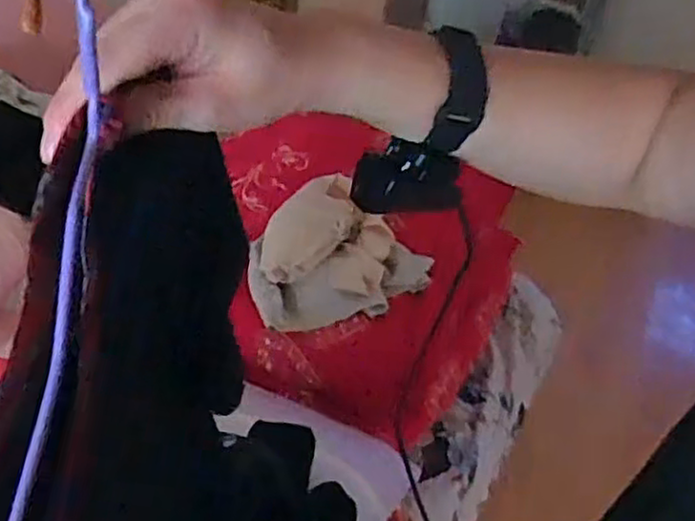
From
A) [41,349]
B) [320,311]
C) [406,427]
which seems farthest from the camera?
[406,427]

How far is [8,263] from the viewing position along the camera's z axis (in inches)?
41.31

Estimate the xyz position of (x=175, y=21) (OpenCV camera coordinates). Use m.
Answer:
(-0.071, -0.099, 0.293)

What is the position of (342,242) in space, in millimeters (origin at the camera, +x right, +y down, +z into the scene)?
(-8, -27, 1088)

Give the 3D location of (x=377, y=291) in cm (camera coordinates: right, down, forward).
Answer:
(4.4, 4.5, 103.7)

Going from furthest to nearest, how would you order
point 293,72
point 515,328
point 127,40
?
point 515,328 → point 293,72 → point 127,40

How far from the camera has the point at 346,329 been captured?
103.9cm

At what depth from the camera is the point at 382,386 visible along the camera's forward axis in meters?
1.083

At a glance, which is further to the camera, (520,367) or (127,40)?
(520,367)

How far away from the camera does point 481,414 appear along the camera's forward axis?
1.362 m

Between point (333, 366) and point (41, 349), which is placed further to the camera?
point (333, 366)

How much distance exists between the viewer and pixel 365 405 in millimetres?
1083

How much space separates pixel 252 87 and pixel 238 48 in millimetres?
20

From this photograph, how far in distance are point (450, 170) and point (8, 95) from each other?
1.984 metres

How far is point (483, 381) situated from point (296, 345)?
20.76 inches

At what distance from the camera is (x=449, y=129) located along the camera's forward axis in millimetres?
408

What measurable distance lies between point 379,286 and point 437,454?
37.7 cm

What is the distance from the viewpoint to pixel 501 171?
0.453 m

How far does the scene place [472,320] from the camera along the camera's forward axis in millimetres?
1258

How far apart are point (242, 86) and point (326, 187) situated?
86.4 centimetres

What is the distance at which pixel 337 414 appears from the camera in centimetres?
108.1

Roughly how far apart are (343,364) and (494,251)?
1.557 ft
